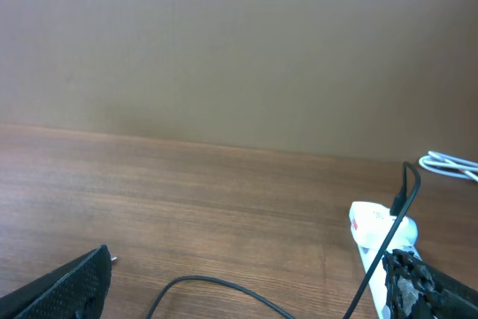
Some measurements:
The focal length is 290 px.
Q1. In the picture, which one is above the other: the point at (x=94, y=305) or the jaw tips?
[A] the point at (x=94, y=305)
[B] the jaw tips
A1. B

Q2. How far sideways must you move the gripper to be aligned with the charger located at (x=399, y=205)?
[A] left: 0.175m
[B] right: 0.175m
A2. B

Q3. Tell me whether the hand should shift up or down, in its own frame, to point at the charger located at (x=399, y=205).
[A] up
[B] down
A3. B

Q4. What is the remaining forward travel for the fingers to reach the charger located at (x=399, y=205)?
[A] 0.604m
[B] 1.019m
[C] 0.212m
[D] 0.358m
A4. C

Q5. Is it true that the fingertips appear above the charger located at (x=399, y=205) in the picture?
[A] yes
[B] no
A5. B

